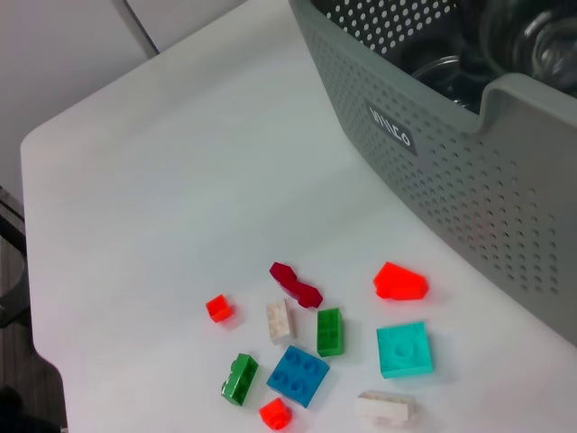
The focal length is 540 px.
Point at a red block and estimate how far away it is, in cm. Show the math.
Location: (398, 283)
Edge pixels: (376, 276), (423, 296)
Apparent span = √((423 - 376)² + (296 - 276)²) = 51 px
Actual span ≈ 3.4 cm
Distance = focal length × actual span / apparent span = 540 × 3.4 / 51 = 36.0 cm
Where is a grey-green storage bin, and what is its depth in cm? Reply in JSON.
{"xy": [488, 179], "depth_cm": 27.0}
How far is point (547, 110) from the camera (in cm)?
18.4
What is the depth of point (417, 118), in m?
0.295
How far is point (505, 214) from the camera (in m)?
0.278
